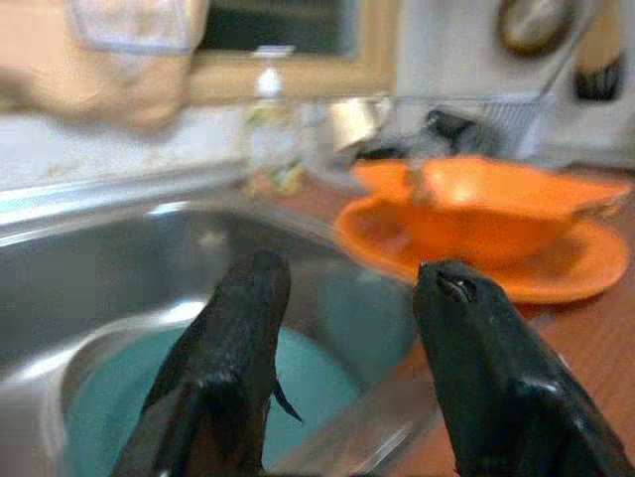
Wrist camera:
> Measure the straight-line distance from the spot at pixel (95,122) to the teal dish seen at (308,373). Roughly is fine. It may not be in the frame, in which case answer 'NOT_FOUND'.
The direct distance between the spot at pixel (95,122) and the teal dish seen at (308,373) works out to 16 inches.
> I'd like to know which is nearer the camera: the spot at pixel (467,46) or the spot at pixel (371,455).
Comparing how far the spot at pixel (467,46) and the spot at pixel (371,455) are from the camera, the nearer is the spot at pixel (371,455).
> Please report the distance between the lens and the spot at pixel (22,79). Roughly is fine.
The spot at pixel (22,79) appears at a camera distance of 17 inches.
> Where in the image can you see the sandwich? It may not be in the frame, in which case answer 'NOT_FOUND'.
NOT_FOUND
